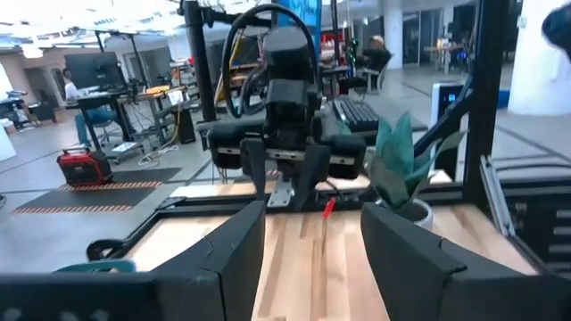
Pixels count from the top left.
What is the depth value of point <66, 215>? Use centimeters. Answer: 265.7 centimeters
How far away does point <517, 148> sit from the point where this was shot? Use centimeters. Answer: 277.7 centimeters
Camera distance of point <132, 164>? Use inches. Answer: 149.2 inches
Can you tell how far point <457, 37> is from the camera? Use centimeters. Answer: 470.4 centimeters
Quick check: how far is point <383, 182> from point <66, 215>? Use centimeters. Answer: 316.3 centimeters
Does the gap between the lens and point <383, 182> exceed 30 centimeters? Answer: yes
